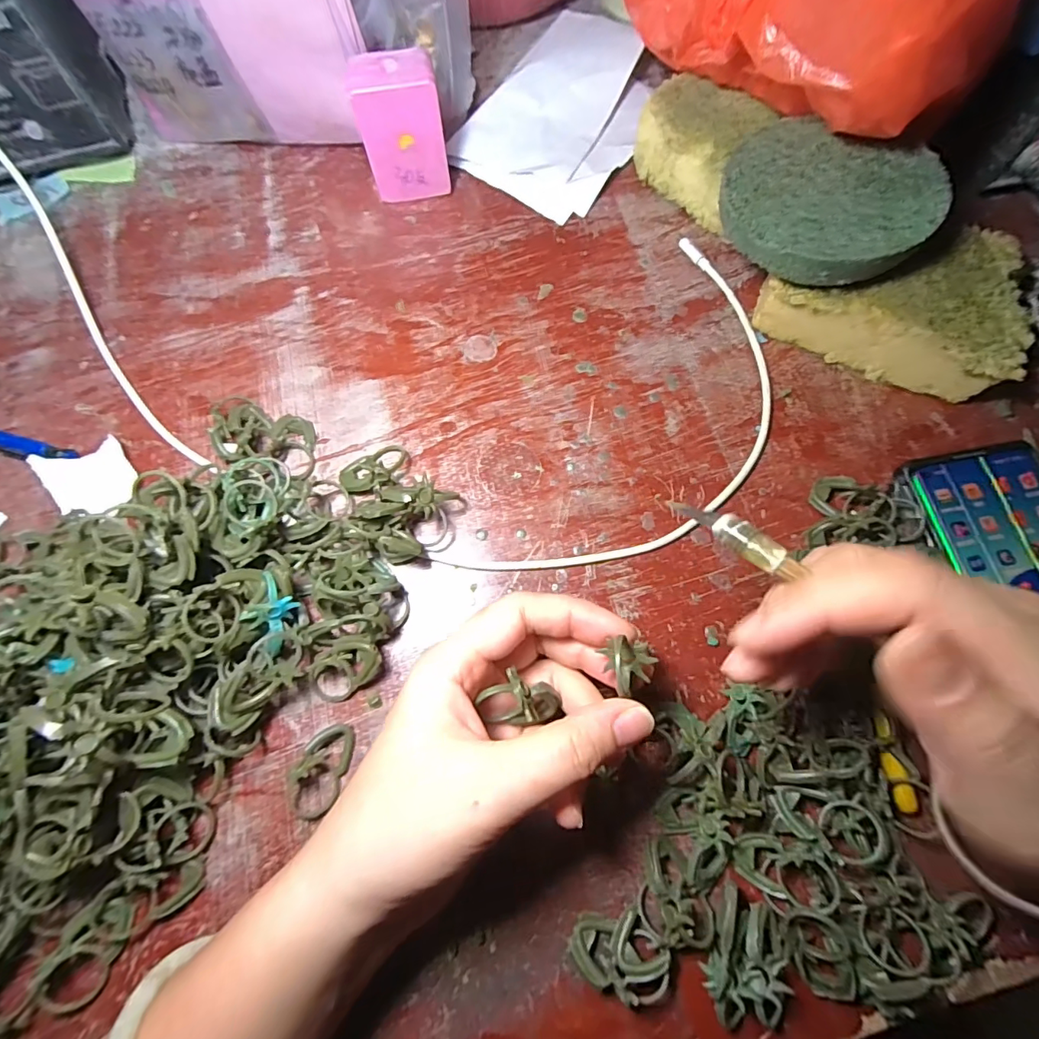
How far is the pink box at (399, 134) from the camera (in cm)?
30.6
